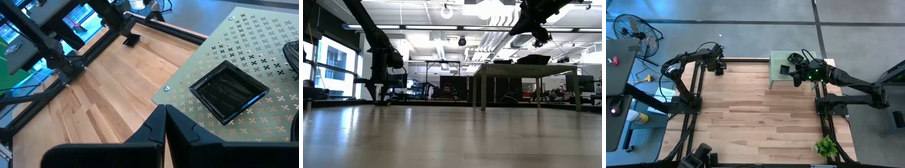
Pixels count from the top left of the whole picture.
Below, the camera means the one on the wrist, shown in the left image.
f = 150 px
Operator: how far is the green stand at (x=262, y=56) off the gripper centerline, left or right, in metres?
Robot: right: 0.139
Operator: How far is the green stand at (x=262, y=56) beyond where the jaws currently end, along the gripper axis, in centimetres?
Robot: 11.0
